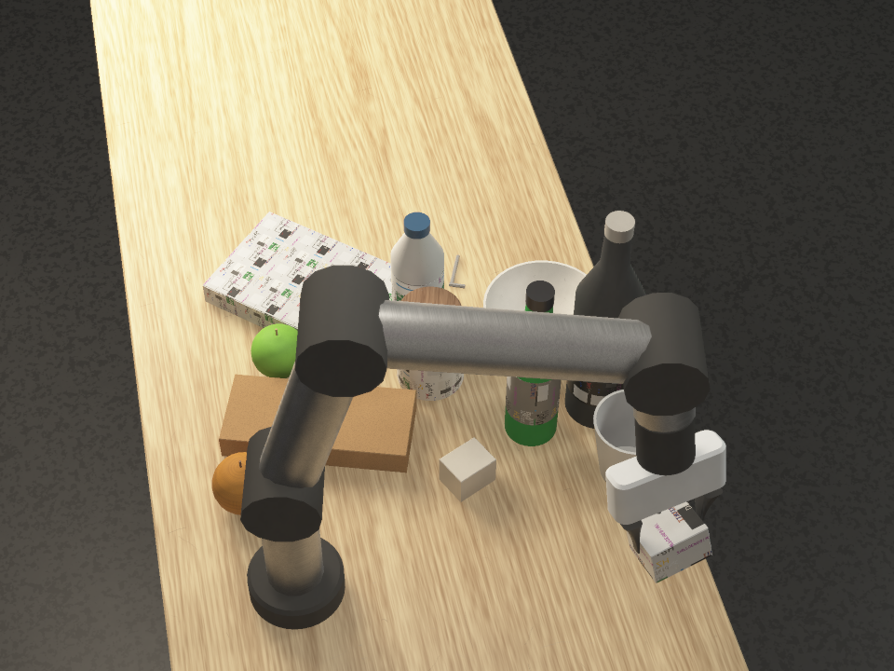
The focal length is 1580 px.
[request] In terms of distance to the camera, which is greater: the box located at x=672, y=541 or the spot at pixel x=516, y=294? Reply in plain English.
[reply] Comparing how far the box located at x=672, y=541 and the spot at pixel x=516, y=294 are from the camera, the farther is the spot at pixel x=516, y=294.
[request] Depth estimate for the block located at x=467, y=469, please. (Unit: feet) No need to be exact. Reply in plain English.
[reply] Seen from the camera, the block located at x=467, y=469 lies at a depth of 6 ft.
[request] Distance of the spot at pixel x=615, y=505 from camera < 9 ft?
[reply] Yes.
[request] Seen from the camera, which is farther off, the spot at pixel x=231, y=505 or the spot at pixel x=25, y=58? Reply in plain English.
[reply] Between the spot at pixel x=231, y=505 and the spot at pixel x=25, y=58, the object deeper in the scene is the spot at pixel x=25, y=58.
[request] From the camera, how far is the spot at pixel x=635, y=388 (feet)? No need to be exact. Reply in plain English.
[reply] The distance from the camera to the spot at pixel x=635, y=388 is 5 ft.
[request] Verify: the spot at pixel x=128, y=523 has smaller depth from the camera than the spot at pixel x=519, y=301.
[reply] No.
